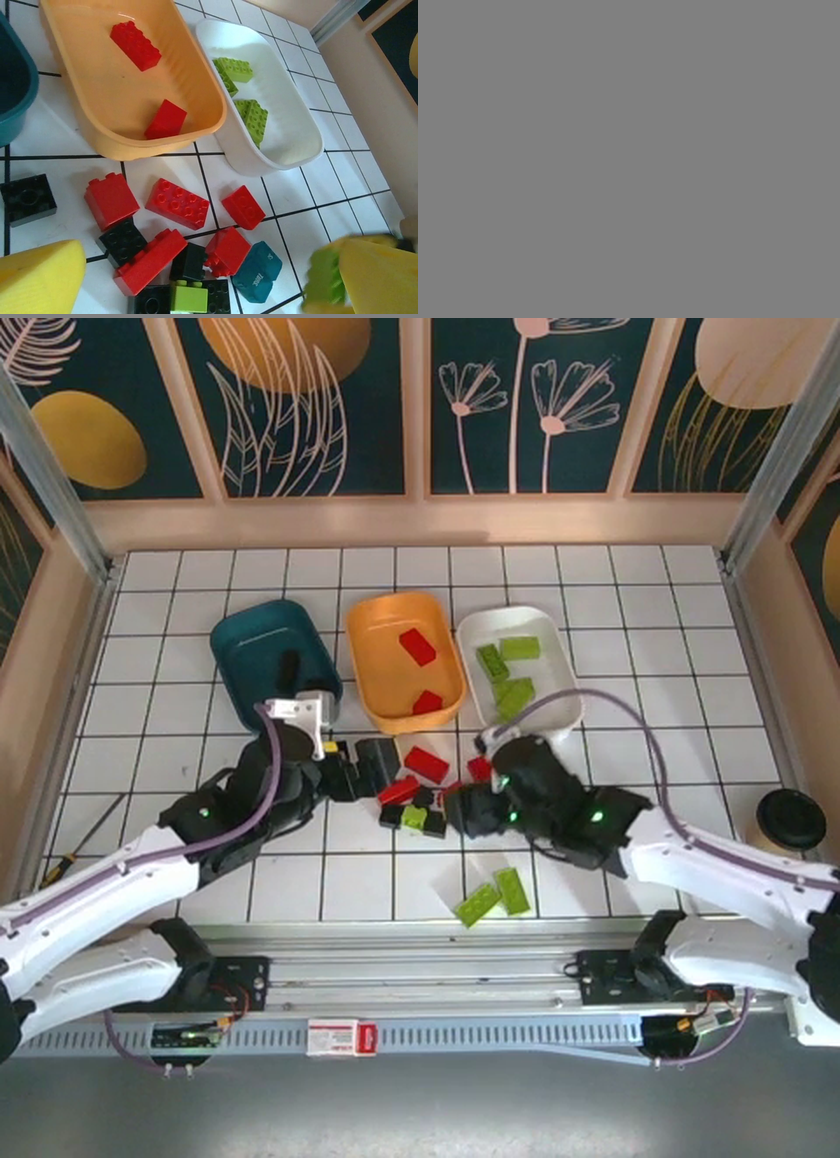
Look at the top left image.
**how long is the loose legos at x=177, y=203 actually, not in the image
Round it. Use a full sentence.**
The longest measurement of the loose legos at x=177, y=203 is around 6 cm.

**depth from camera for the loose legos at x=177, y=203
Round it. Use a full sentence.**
The range from the camera to the loose legos at x=177, y=203 is 27 cm.

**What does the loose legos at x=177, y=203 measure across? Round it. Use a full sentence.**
The estimated width of the loose legos at x=177, y=203 is 4 cm.

